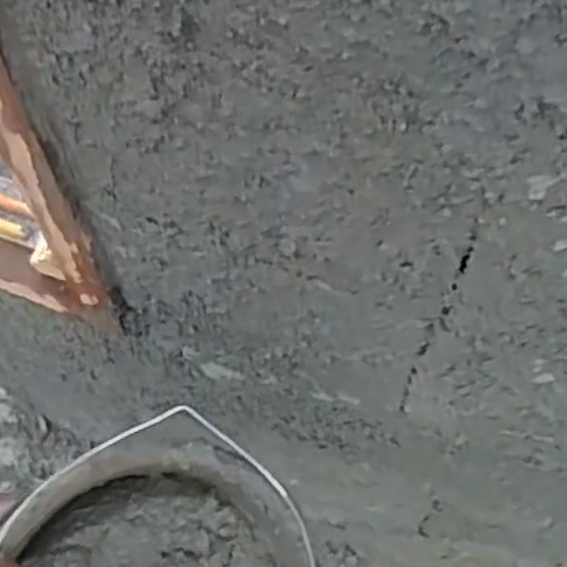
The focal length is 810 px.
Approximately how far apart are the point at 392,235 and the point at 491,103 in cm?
13.5

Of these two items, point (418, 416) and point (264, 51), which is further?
point (418, 416)

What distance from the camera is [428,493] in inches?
34.67

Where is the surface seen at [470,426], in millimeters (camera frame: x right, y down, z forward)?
(153, 118, 670)

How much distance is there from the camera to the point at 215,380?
0.832m

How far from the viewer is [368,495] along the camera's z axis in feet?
3.202

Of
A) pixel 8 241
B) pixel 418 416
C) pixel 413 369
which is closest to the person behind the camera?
pixel 413 369

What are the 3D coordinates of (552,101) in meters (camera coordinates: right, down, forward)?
(0.107, -0.072, 0.335)

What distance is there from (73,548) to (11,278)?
1.168 ft

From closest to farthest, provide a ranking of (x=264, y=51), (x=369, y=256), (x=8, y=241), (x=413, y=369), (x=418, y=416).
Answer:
(x=264, y=51)
(x=369, y=256)
(x=413, y=369)
(x=418, y=416)
(x=8, y=241)

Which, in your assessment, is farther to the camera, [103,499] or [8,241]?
[8,241]

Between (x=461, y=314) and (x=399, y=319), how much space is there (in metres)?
0.052

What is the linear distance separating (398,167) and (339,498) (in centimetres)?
70.1

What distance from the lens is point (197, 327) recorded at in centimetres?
72.8

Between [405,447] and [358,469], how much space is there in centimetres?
13.7

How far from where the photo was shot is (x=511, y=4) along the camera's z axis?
30.4 cm

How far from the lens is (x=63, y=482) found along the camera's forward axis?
0.480m

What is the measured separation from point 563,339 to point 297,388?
12.41 inches

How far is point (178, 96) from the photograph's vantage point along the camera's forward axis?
1.437 feet

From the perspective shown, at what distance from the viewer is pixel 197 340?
762mm

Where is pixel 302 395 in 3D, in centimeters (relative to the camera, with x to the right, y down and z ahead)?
(1.8, 10.7, 76.7)

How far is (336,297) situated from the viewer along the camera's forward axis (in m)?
0.565

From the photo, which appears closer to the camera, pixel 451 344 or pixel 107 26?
pixel 107 26
